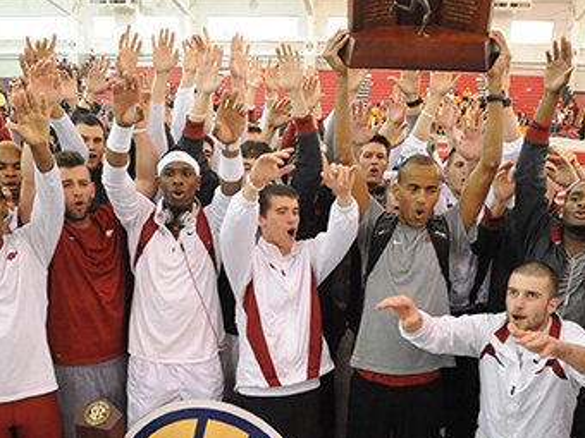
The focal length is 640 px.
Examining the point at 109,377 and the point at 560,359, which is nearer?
the point at 560,359

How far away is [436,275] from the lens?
280 centimetres

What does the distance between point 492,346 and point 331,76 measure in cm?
1956

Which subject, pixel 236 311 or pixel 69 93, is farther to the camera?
pixel 69 93

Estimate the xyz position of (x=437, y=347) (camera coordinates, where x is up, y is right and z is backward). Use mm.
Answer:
(-504, 566, -2463)

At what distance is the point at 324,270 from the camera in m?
2.86

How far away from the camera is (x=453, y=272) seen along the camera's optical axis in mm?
3225

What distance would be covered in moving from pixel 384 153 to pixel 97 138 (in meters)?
1.73

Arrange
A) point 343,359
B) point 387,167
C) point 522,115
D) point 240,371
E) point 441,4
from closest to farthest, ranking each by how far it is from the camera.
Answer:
point 441,4
point 240,371
point 343,359
point 387,167
point 522,115

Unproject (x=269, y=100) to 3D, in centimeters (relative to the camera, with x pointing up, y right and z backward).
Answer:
(88, -17, -484)

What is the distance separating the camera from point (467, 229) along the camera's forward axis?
3164 millimetres

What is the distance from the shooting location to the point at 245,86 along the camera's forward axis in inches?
170

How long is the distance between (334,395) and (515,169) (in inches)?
58.7

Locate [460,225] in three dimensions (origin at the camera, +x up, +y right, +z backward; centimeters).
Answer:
(-4, 82, -315)

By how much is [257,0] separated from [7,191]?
18.4 metres

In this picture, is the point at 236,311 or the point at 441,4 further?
the point at 236,311

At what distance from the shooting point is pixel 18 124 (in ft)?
8.21

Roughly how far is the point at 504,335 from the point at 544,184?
0.88 metres

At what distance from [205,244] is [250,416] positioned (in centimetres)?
107

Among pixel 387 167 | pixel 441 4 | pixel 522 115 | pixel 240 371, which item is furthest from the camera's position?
pixel 522 115

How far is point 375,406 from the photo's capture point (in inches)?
107

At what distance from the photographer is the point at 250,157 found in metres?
3.84

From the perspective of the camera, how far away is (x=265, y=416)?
2672 millimetres
